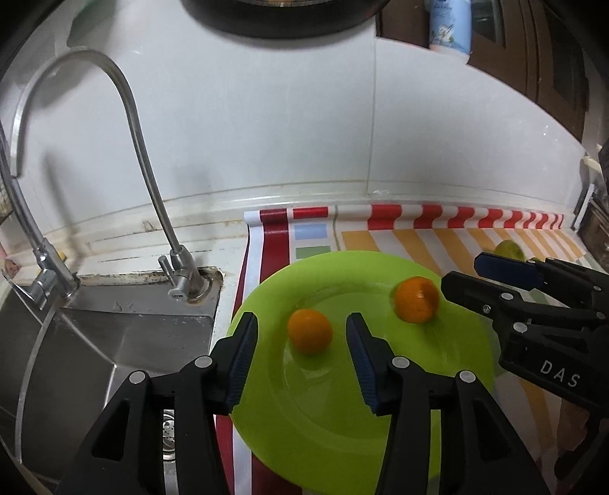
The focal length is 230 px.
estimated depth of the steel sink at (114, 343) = 0.20 m
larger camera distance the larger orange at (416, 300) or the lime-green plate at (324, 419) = the larger orange
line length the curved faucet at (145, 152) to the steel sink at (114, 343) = 0.22 m
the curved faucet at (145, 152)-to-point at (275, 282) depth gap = 0.07 m
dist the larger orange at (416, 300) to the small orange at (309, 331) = 0.09 m
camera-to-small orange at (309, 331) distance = 0.16 m
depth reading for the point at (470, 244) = 0.27 m
